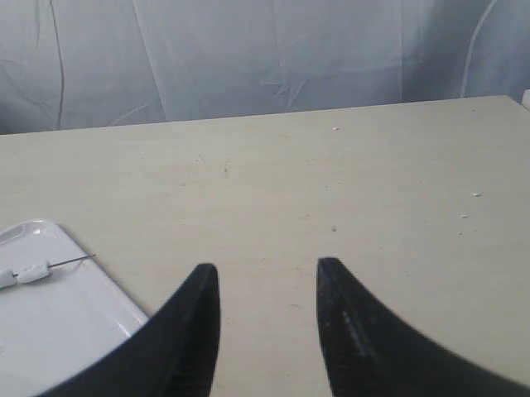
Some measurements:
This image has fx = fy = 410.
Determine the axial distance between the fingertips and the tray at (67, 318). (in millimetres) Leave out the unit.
189
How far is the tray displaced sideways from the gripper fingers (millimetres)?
167 to the left
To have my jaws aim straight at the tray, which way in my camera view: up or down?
down
